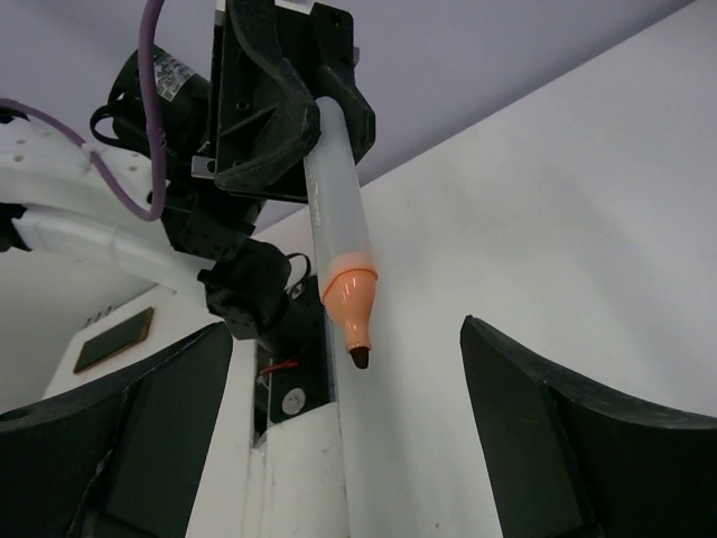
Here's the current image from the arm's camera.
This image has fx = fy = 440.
Q1. how far in front of the tool tip is the orange marker, along the approach
(Unit: cm)
A1. 0.9 centimeters

Q2. Gripper aimed at the orange marker, within 5 centimeters?
A2. Yes

